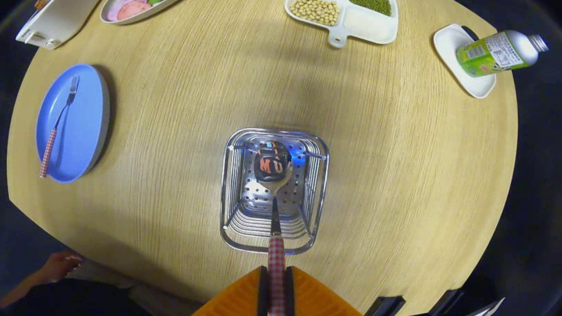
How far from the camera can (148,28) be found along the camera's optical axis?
0.254 meters

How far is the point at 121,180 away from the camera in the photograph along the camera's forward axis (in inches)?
10.67

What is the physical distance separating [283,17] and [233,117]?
17.6 centimetres

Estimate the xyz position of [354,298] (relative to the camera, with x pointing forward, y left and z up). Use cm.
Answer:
(28.7, -12.2, -25.7)

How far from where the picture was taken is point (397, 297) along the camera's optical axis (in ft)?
0.918

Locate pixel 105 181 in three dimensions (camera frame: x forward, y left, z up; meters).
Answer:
(0.272, 0.267, -0.033)

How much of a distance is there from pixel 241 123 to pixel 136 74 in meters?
0.185

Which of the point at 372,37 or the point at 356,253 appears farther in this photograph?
the point at 356,253

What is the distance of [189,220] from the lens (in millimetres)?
276

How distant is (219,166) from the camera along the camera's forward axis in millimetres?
271

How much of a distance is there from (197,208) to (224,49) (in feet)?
0.784

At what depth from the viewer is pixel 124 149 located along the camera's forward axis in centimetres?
26.8

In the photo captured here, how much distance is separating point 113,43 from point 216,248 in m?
0.414

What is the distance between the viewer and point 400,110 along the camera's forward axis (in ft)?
0.863

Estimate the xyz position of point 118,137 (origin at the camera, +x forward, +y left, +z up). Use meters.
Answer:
(0.268, 0.233, 0.040)

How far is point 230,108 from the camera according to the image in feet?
0.874

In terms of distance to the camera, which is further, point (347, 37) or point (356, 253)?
point (356, 253)

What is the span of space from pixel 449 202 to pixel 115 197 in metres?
0.509

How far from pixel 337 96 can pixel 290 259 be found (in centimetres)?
24.9

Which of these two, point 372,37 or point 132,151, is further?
point 132,151

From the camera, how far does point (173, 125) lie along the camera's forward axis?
0.878 ft
